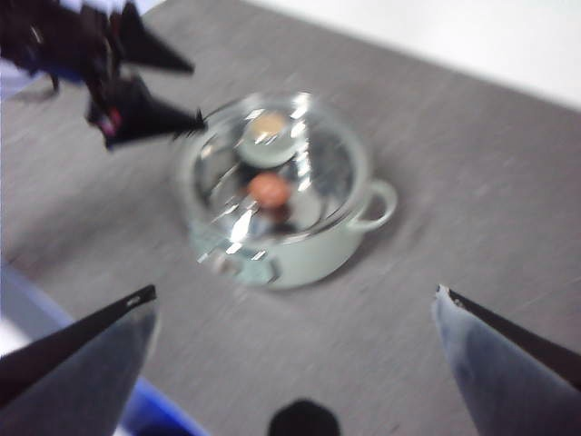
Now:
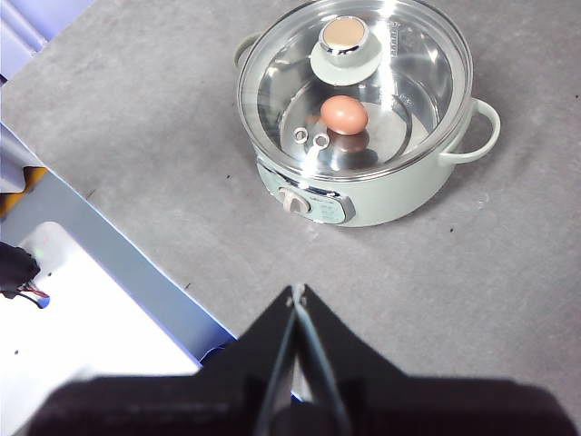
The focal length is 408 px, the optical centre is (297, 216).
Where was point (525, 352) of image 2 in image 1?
[431, 397]
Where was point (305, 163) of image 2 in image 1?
[233, 232]
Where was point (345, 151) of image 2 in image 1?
[270, 220]
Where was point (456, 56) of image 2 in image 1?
[357, 148]
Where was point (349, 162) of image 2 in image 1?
[274, 229]
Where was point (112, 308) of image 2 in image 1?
hidden
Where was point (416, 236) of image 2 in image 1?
[334, 297]
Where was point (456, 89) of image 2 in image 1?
[359, 173]
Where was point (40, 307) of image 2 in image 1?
out of view
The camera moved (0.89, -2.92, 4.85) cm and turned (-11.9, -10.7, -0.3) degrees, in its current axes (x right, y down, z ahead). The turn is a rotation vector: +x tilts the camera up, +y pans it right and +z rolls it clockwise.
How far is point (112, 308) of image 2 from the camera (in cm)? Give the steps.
Match in image 1: hidden, so can't triangulate
Estimated depth ≈ 52.2 cm
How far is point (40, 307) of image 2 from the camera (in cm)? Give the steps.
Match in image 1: out of view, so can't triangulate
Estimated depth ≈ 54.0 cm
